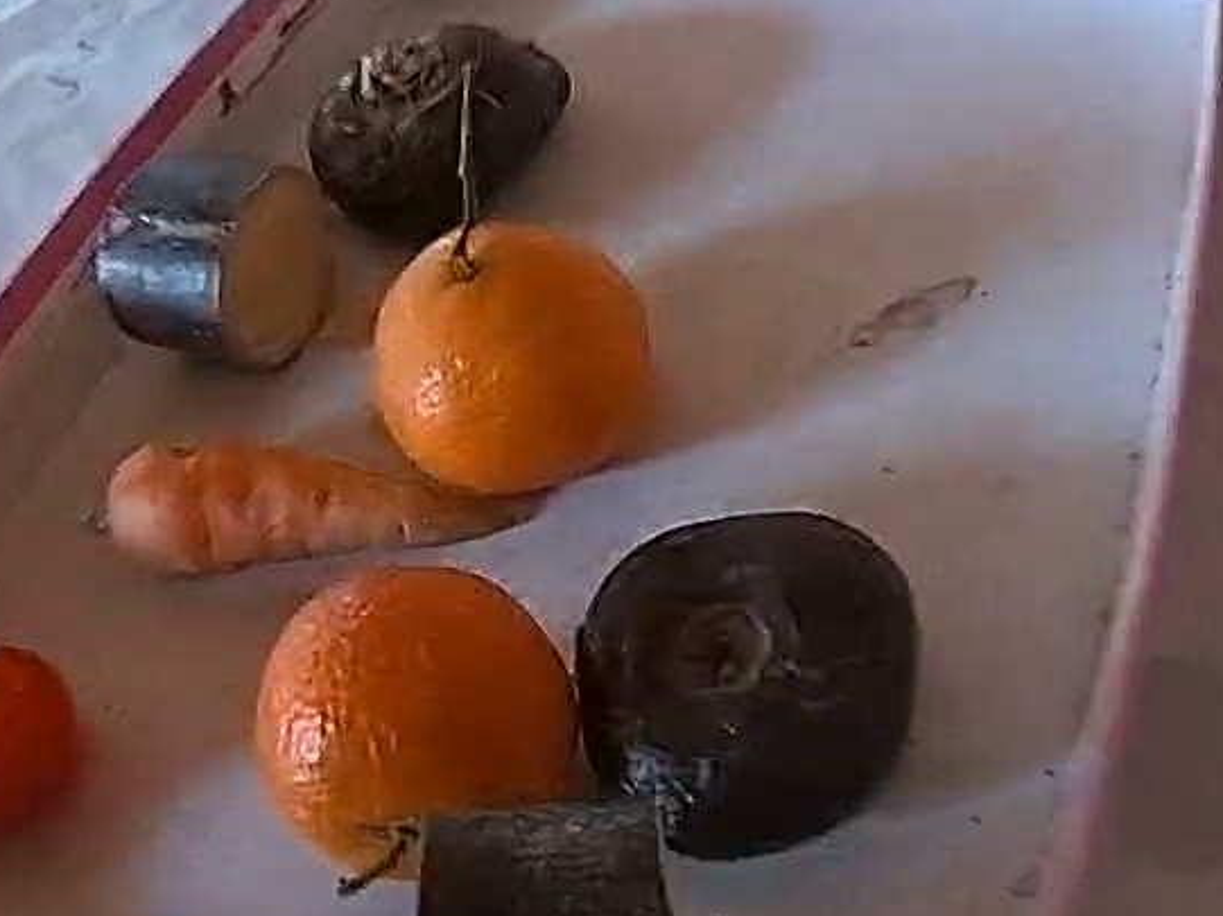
Q: Tell me the width of the dark round fruit @ <753, 650> in the real world. [centimeters]
A: 4.0 cm
Q: When you look at this photo, can you tell me which of the two, the dark round fruit @ <753, 650> or the orange @ <514, 376>, is positioned farther away from the camera that took it?
A: the orange
Q: How far should the jaws open to grab the orange @ <514, 376>? [centimeters]
A: 4.0 cm
